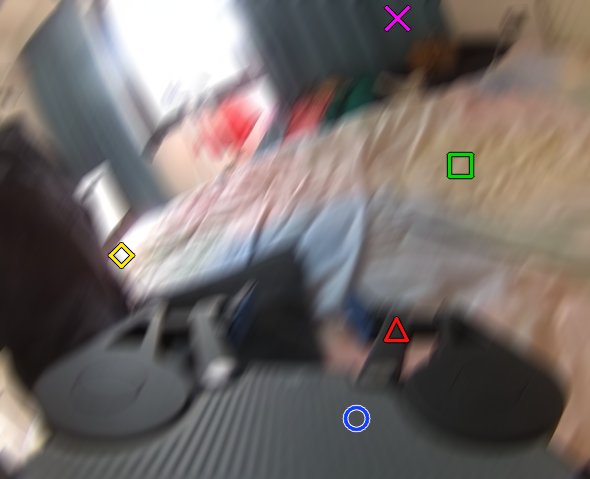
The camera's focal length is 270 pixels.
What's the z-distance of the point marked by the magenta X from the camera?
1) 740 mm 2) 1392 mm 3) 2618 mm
2
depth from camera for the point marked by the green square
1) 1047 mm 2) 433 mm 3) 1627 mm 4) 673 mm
2
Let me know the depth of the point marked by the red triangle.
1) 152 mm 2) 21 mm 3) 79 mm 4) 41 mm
3
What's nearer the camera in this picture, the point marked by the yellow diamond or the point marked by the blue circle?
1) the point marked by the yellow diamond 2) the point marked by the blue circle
2
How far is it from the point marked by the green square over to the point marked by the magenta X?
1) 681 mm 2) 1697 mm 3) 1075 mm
2
